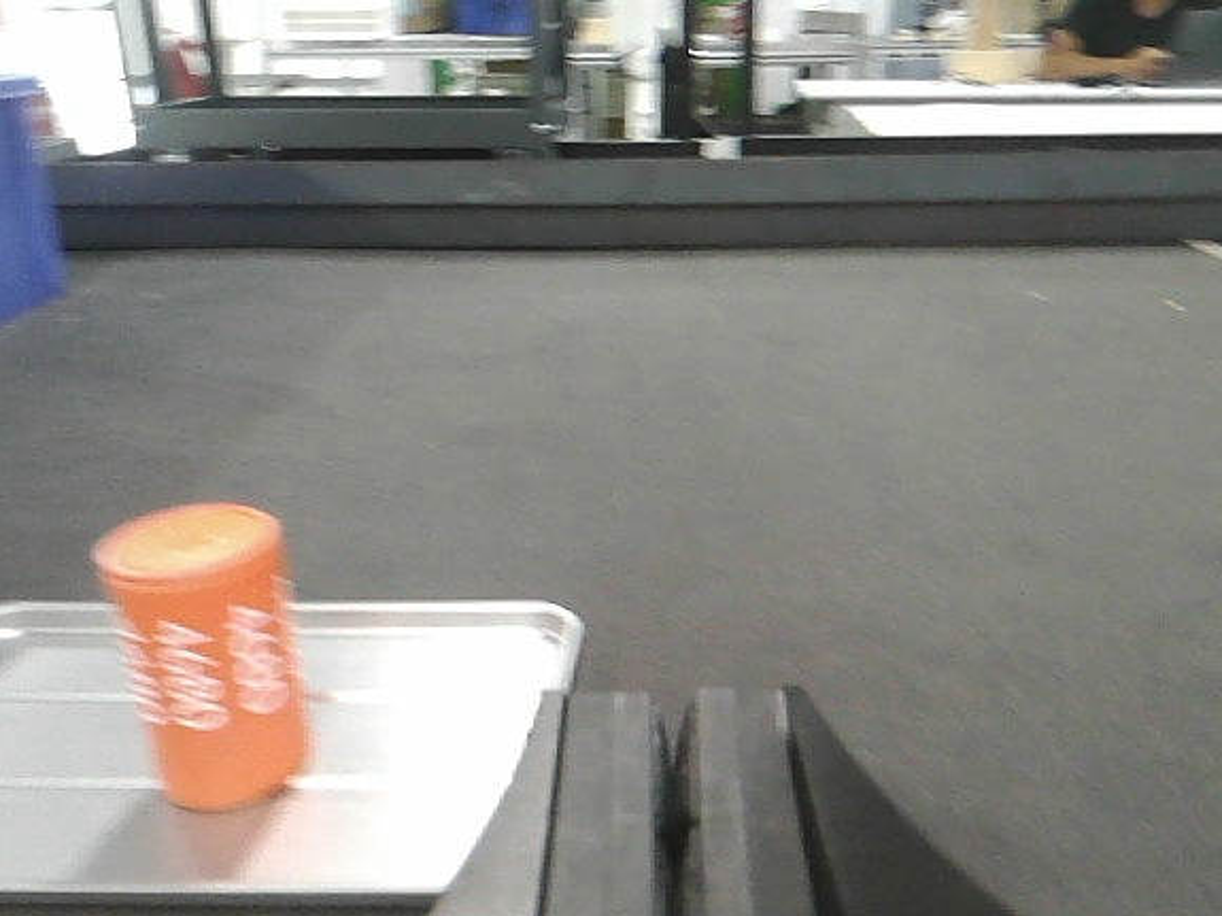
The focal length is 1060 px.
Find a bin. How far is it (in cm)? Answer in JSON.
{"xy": [20, 245], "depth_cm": 80.6}
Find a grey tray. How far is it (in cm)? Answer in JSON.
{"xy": [421, 689], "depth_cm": 37.4}
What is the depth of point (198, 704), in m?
0.305
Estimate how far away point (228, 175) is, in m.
1.004
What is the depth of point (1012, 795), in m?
0.320
